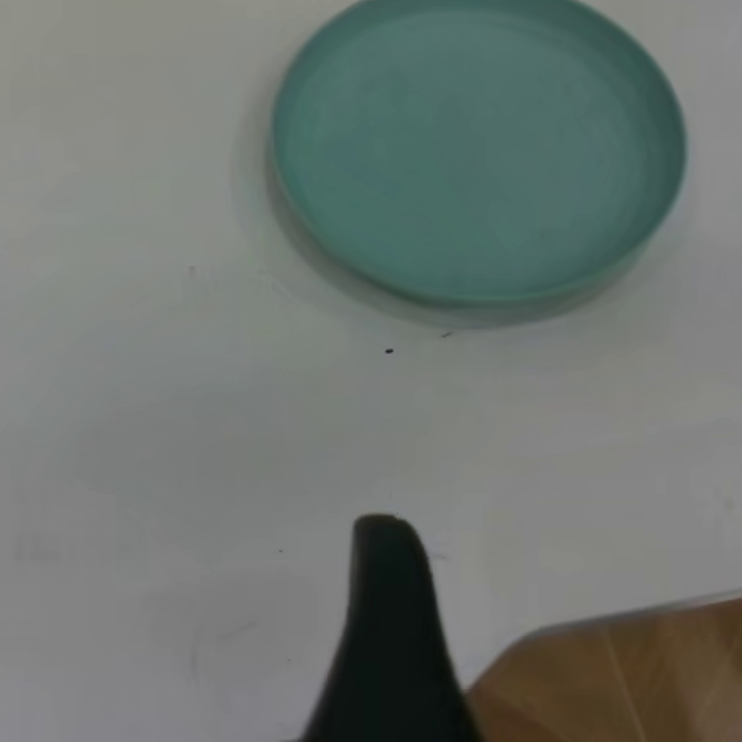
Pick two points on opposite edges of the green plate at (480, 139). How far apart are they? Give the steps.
Physical size ≈ 20.3 cm
Edges: (273, 140), (684, 140)
Size in pixels = 684 - 273 = 411 px
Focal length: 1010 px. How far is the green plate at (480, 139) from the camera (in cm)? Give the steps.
Distance = focal length × physical size / size in pixels = 1010 × 20.3 / 411 = 49.9 cm
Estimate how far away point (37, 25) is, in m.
0.566
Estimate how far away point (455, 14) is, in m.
0.549
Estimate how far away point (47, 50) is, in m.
0.557
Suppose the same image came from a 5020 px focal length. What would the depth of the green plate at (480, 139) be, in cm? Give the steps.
Distance = focal length × physical size / size in pixels = 5020 × 20.3 / 411 = 247.9 cm
